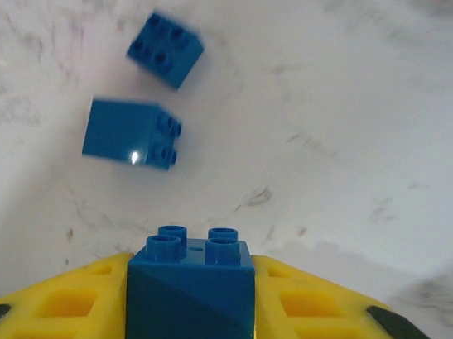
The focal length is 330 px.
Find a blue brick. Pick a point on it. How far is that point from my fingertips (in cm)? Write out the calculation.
Where the fingertips would meet: pixel (190, 273), depth ≈ 9.3 cm
Blue brick: pixel (137, 133), depth ≈ 16.3 cm
Forward = object depth - fingertip depth = 16.3 - 9.3 = 7.0 cm
Right of the fingertips ≈ -2.6 cm
Down from the fingertips ≈ -4.3 cm
Total distance = √(forward² + right² + down²) = √(7.0² + (-2.6)² + (-4.3)²) = 8.6 cm
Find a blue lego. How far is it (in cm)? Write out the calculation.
Pixel: (190, 286)
Edge pixels: (127, 284), (254, 284)
Size in the image = 254 - 127 = 127 px
Physical size ≈ 3.0 cm
Distance from the camera = focal length · physical size / size in the image = 330 · 3.0 / 127 = 7.8 cm
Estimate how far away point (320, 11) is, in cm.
17.8
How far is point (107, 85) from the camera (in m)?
0.21
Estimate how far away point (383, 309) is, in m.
0.06
